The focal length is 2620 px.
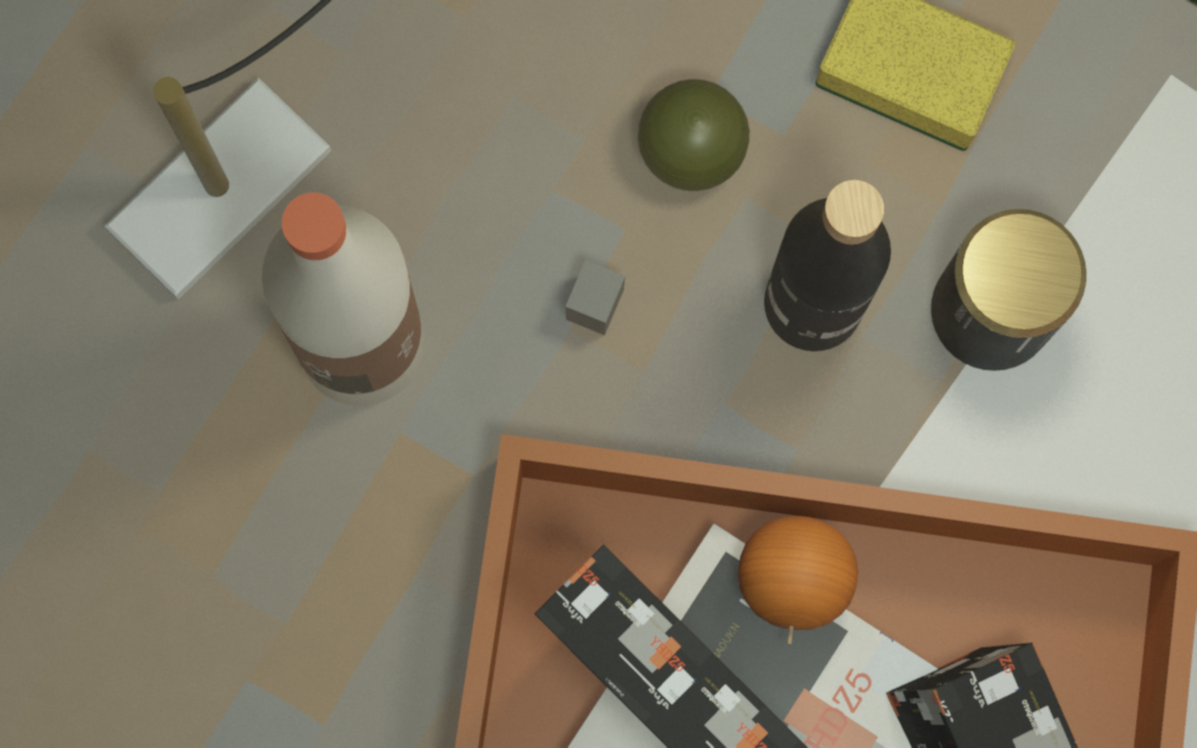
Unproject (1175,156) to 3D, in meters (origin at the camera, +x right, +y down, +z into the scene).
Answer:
(0.351, -0.132, 1.593)

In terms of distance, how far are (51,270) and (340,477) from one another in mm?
216

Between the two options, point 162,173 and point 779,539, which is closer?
point 779,539

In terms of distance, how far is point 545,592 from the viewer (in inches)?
60.51

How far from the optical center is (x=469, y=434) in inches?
61.31

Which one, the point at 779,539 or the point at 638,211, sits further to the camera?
the point at 638,211

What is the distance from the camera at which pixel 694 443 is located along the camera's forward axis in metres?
1.56

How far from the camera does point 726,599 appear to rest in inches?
59.17

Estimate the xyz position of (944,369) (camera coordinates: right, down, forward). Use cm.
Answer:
(20.7, -0.3, 156.7)

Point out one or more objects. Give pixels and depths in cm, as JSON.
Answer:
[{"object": "can", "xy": [1008, 289], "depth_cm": 146.3}, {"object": "sponge", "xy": [916, 66], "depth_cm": 156.3}]

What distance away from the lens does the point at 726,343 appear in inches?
61.77

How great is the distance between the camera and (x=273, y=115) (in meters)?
1.58

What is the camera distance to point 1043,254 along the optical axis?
146.7 cm

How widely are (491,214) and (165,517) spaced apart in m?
0.27

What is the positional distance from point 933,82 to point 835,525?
0.886 feet

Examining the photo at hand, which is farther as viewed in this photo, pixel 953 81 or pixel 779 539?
pixel 953 81

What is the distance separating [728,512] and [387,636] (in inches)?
8.40

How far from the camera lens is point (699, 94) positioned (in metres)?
1.53
